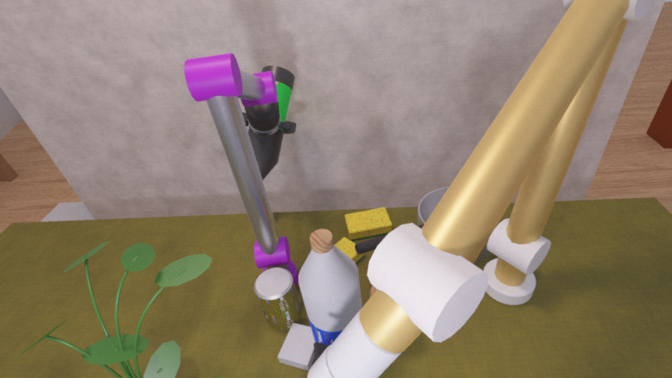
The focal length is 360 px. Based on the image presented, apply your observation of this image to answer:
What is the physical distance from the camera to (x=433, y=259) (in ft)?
1.00

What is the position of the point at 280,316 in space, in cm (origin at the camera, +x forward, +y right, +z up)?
(68.7, -10.6, -24.2)

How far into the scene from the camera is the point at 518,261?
0.64m

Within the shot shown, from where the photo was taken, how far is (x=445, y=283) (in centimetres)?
28.6

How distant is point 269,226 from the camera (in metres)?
0.69

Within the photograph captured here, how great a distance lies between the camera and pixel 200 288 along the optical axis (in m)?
0.83

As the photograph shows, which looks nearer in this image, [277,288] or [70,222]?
[277,288]

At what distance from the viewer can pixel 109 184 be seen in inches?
52.04

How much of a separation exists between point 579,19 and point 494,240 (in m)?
0.39

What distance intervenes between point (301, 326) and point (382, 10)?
2.496 ft

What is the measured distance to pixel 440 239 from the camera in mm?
318

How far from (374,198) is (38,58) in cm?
109.8

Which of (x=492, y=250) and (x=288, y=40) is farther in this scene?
(x=288, y=40)

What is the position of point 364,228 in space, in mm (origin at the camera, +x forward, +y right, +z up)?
(875, 68, -95)

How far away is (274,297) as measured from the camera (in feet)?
2.15

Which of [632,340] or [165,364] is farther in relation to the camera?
[632,340]

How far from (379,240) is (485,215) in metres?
0.41
